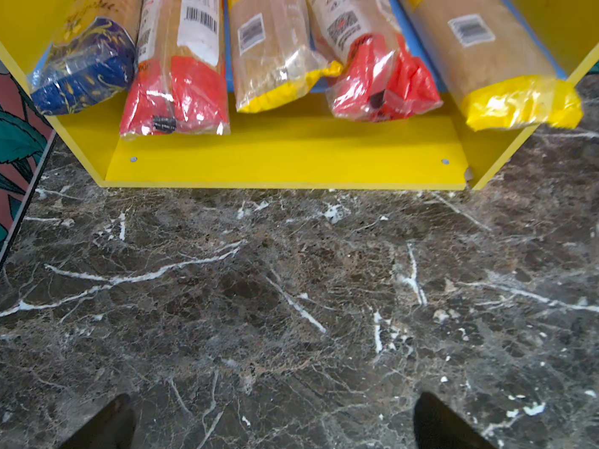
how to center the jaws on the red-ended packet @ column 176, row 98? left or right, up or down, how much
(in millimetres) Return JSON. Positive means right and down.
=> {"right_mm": -71, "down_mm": -84}
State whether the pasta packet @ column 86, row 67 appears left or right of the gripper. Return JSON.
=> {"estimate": "left"}
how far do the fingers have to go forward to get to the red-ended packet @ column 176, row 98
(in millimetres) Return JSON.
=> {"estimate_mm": 174}
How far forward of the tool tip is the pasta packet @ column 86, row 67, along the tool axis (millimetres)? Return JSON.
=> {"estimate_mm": 184}
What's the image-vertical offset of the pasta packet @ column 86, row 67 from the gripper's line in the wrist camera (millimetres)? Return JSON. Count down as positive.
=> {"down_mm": -103}
